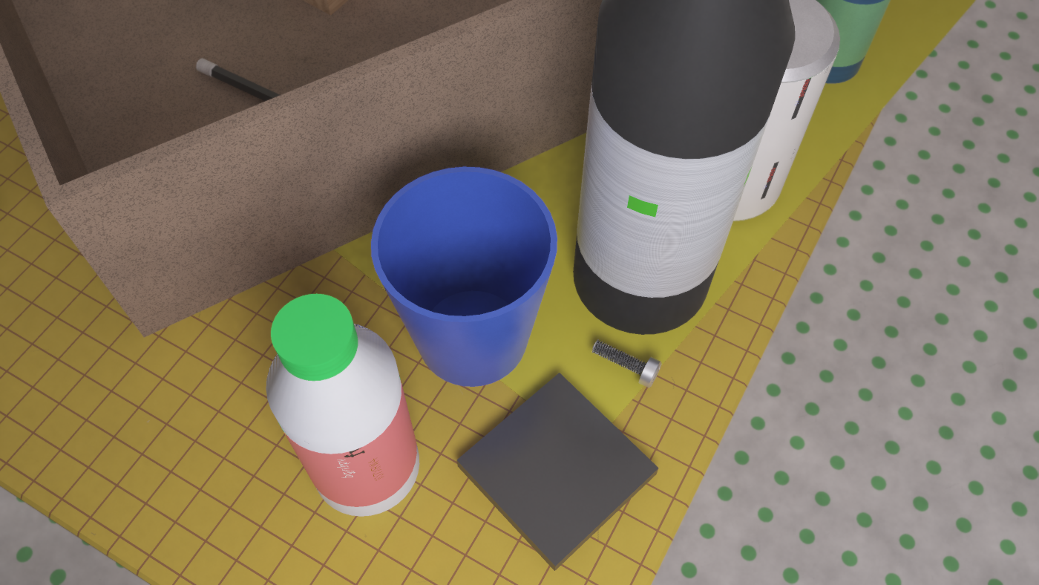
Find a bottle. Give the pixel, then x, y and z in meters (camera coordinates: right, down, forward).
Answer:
(341, 406), at (-0.068, 0.044, 0.357)

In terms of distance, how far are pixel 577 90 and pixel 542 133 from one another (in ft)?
0.109

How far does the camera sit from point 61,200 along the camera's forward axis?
1.305 ft

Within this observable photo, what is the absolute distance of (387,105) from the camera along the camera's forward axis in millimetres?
459

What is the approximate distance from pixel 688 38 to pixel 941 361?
1122 mm

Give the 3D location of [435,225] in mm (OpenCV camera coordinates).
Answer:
(-42, -33, 462)

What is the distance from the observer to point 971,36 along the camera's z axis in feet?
5.314

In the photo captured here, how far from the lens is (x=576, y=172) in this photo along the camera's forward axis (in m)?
0.556

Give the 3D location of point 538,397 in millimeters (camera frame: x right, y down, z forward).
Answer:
(10, 53, 472)

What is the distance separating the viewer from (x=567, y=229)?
535 mm

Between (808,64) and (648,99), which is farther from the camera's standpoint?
(808,64)

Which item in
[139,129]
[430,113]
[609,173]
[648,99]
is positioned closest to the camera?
[648,99]

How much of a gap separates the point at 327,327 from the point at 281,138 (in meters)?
0.135

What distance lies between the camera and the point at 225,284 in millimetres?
501

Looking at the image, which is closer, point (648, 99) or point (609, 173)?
point (648, 99)

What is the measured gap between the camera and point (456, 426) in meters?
0.474

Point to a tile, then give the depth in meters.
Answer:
[556,470], 0.452 meters

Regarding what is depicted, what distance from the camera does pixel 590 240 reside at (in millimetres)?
457

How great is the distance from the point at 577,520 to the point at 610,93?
201 mm
